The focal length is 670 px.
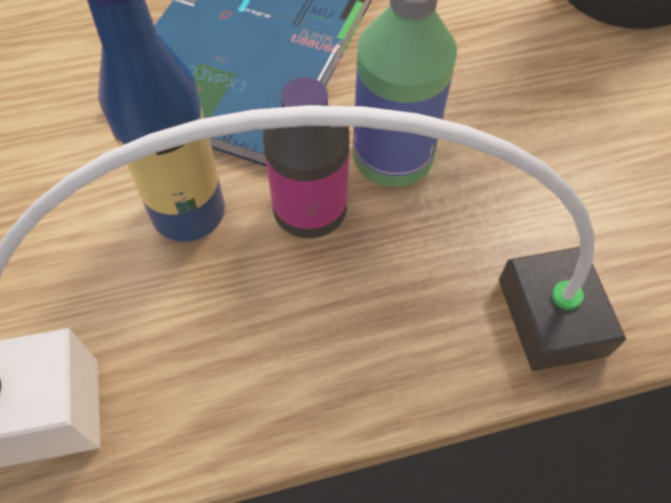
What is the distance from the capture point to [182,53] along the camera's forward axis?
593 mm

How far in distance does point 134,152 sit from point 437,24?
242 mm

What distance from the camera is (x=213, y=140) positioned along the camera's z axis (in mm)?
556

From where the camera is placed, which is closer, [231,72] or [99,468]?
[99,468]

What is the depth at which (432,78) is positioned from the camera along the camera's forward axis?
0.444 metres

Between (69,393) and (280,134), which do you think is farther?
(280,134)

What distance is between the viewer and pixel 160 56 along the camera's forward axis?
1.251 ft

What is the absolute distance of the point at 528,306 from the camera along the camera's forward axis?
45.6 centimetres

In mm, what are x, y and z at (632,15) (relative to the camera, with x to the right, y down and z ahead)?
(269, -214, 616)

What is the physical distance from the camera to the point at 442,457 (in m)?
1.346

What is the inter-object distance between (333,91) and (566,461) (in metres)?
1.042

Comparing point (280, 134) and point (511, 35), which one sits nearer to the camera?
point (280, 134)

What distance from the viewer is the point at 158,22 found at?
61.2cm

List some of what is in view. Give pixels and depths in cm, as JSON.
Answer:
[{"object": "bottle", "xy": [307, 167], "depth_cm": 44.2}]

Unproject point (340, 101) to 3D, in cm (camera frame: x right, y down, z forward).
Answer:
(0.4, -13.2, 58.9)

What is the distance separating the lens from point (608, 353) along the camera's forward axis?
467 mm

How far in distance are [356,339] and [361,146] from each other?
0.151 metres
